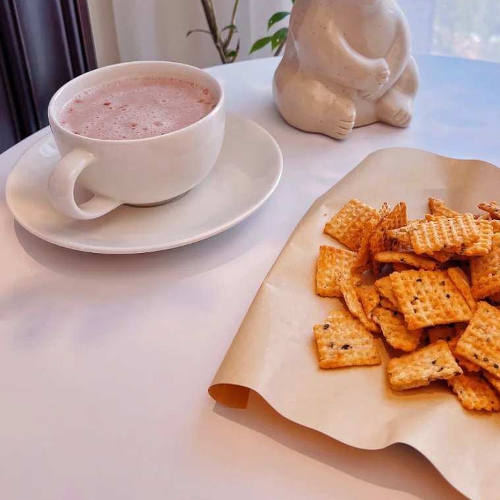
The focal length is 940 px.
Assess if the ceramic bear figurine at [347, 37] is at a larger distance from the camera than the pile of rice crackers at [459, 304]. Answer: Yes.
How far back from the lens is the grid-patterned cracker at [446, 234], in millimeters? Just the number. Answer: 484
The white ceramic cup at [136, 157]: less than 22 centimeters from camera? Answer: No.
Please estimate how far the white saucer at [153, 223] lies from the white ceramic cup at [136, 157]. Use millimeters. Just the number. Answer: 50
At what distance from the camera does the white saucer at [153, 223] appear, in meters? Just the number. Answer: 0.535
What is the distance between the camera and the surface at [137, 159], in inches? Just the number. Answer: 19.8
